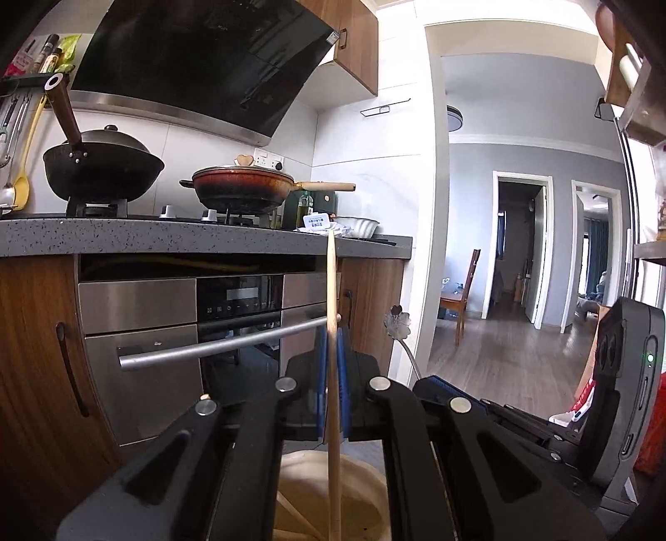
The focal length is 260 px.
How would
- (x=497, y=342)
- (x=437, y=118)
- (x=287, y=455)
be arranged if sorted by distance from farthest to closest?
(x=497, y=342)
(x=437, y=118)
(x=287, y=455)

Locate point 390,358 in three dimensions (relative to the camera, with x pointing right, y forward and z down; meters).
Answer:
(0.268, 1.069, 0.380)

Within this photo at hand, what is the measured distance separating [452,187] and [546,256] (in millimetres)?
1690

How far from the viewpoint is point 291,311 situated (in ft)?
1.82

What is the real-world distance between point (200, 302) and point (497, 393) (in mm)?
1687

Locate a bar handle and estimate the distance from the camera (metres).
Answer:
(225, 346), 0.381 metres

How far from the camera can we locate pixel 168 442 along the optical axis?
0.05 m

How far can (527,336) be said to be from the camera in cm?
229.9

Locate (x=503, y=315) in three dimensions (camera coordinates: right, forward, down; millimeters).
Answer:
(2679, 3269, 653)

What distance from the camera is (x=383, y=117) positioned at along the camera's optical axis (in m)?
1.03

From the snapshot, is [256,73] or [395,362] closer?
[256,73]

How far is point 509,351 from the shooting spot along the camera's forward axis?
6.271ft

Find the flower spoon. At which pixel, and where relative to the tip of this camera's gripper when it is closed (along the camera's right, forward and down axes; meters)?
(398,327), offset (0.054, 0.064, 0.008)

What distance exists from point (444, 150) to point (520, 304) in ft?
14.18

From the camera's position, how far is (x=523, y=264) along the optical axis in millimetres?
3743

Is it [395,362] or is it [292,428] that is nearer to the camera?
[292,428]

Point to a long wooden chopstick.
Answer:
(331,283)

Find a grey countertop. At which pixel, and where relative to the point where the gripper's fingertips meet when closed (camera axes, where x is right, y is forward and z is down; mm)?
[167, 235], offset (-225, 170, -86)

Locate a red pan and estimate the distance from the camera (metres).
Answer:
[242, 187], 0.628 metres

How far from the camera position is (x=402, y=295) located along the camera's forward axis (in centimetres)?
103.3

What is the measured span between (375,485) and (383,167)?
1145 millimetres

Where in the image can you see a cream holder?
(316, 495)

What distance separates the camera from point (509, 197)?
3.61m
